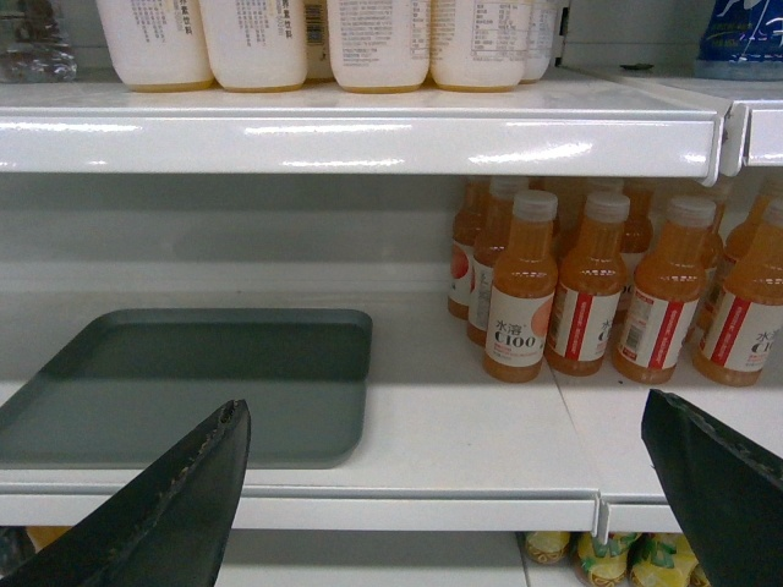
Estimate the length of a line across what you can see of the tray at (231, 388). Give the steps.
Actual span ≈ 35.0 cm
Edges: (22, 388), (365, 388)
Span in pixels = 365 - 22 = 343 px
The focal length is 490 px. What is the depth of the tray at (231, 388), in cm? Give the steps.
Distance from the camera = focal length × actual span / span in pixels = 490 × 35.0 / 343 = 50.0 cm
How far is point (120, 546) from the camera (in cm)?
6.2
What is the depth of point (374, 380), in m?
0.52
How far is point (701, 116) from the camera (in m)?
0.24
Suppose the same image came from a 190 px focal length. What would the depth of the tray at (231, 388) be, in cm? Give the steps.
Distance from the camera = focal length × actual span / span in pixels = 190 × 35.0 / 343 = 19.4 cm
